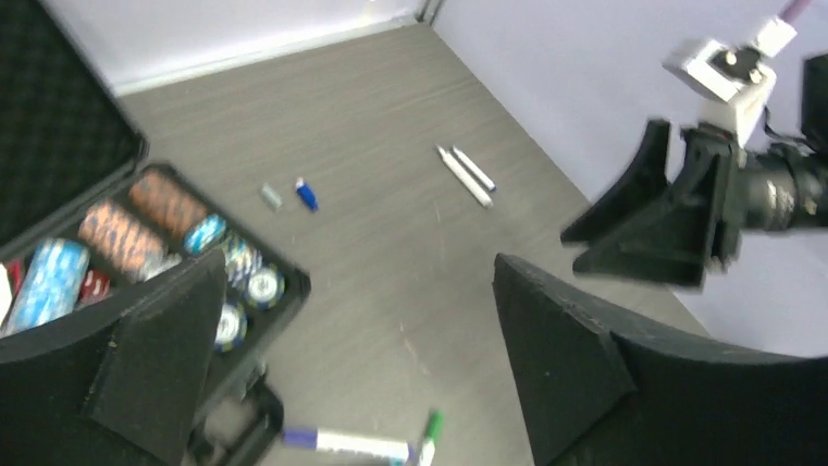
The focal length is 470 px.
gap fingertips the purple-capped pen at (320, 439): 33.4 cm
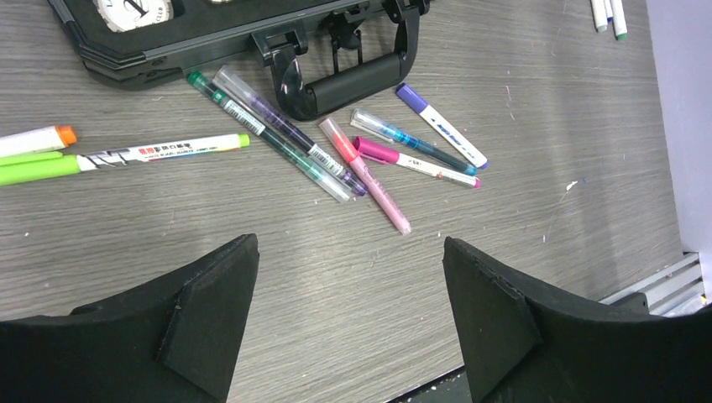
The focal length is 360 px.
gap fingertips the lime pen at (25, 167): 18.4 cm
